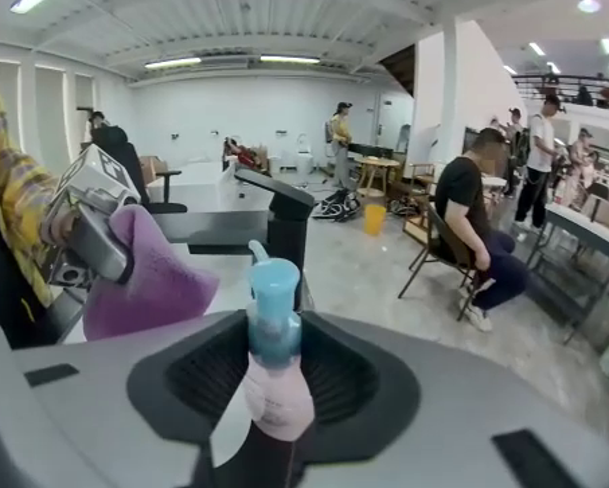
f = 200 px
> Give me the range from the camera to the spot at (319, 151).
Depth: 531.0 cm.
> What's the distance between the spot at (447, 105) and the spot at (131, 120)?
Around 669.0 cm, point to point.
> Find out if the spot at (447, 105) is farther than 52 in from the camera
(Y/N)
Y
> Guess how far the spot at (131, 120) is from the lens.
It's 351.7 cm away.
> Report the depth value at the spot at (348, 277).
About 162.2 cm from the camera.
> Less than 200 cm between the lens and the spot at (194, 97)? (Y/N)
N
